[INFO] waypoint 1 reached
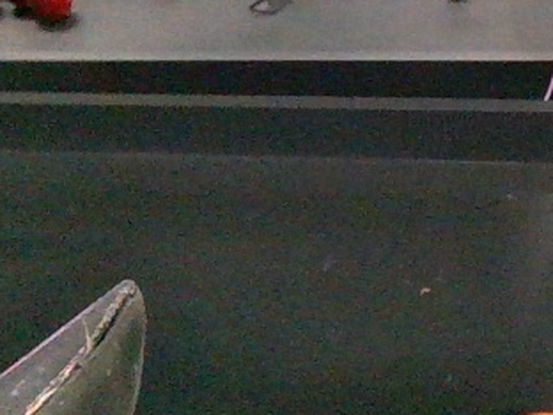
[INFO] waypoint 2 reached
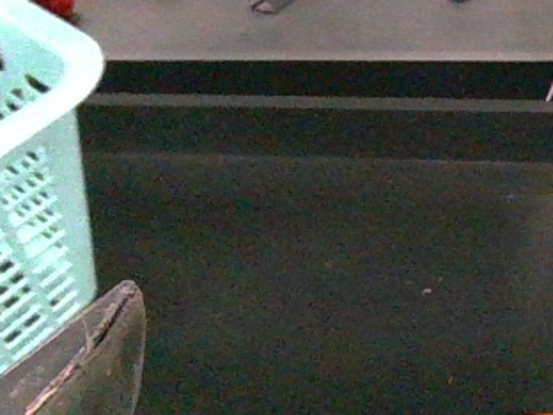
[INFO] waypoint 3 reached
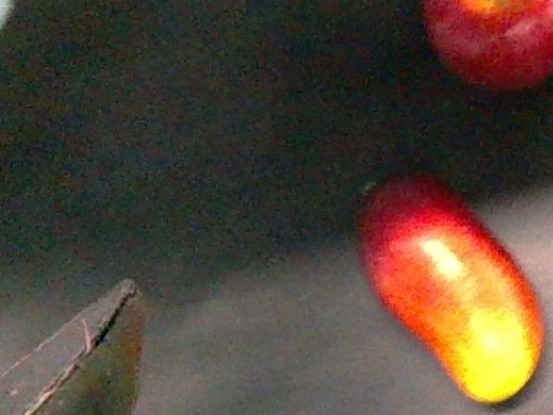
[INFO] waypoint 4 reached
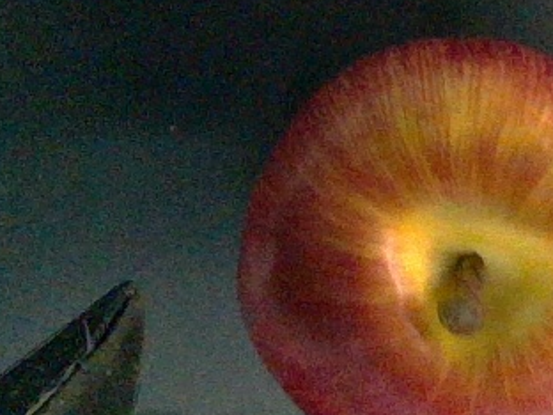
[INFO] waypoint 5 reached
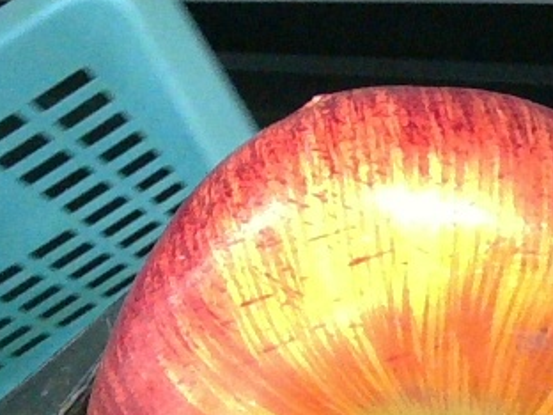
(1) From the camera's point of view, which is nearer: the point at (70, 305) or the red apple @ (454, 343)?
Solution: the red apple @ (454, 343)
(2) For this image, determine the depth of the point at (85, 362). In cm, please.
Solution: 8.3 centimeters
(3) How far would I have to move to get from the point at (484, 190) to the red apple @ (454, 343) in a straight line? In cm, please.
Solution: 1.3 centimeters
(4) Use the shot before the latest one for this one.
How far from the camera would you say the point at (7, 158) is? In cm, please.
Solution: 17.0 centimeters
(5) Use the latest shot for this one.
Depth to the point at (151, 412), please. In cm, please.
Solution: 6.6 centimeters
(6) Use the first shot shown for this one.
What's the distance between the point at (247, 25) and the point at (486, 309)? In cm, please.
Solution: 70.5 centimeters
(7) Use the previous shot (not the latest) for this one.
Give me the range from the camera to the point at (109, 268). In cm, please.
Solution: 16.9 centimeters
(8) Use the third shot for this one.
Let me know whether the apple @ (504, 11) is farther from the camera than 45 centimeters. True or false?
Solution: false
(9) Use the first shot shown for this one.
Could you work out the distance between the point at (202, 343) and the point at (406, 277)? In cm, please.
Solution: 19.5 centimeters
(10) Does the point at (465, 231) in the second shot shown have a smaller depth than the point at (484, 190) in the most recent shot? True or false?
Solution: false
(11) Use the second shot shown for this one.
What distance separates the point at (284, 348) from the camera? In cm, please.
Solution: 61.9 centimeters
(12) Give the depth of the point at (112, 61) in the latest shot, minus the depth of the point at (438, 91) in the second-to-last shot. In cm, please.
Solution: 19.5 centimeters
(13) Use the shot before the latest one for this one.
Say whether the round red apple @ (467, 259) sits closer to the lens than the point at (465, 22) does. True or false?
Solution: true
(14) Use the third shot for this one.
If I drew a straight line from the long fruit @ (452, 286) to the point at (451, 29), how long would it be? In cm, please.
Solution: 12.8 centimeters
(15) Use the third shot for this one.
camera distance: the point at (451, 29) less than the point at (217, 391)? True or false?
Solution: true
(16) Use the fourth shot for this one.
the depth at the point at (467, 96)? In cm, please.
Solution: 9.6 centimeters
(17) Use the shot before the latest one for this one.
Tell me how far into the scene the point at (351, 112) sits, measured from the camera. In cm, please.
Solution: 9.9 centimeters
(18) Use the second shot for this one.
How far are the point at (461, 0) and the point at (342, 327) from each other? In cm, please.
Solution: 73.7 centimeters
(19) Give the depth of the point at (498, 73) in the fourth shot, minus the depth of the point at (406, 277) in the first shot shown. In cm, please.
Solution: -57.2 centimeters
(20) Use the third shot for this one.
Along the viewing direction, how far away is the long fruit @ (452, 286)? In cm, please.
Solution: 32.8 centimeters
